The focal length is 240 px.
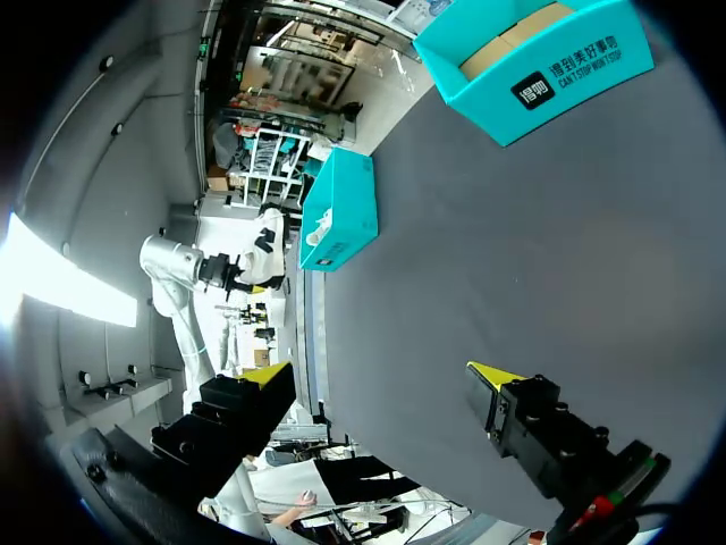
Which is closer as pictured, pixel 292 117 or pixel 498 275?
pixel 498 275

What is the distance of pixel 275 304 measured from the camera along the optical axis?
201.6 cm

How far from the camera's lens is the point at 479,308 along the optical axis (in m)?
0.36

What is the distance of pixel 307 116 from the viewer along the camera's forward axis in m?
2.66

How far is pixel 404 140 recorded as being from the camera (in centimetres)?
57.5

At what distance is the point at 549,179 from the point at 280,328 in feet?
7.89

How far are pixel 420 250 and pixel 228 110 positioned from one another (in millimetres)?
3381

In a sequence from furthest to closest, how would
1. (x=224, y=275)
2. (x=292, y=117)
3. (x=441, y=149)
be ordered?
(x=292, y=117) → (x=224, y=275) → (x=441, y=149)

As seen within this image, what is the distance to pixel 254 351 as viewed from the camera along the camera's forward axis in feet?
13.00

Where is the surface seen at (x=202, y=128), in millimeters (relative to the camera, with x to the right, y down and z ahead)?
(-3071, -2588, 2605)

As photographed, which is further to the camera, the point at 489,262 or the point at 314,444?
the point at 314,444

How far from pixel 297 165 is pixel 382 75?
208.6cm

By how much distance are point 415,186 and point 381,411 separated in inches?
23.07

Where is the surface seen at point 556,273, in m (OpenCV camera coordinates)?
(0.230, -0.008, 0.251)

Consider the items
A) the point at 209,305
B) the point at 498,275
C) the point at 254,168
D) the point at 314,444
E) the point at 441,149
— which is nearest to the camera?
the point at 498,275

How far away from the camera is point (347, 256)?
78.7cm

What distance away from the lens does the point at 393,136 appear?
62.9 centimetres

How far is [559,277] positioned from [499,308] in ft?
0.35

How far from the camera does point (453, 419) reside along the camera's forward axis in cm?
37.4

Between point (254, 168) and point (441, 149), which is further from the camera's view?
point (254, 168)

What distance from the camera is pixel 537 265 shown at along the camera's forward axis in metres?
0.28

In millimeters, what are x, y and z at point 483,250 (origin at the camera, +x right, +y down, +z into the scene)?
(167, -47, 360)

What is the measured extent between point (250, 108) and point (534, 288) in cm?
356.6
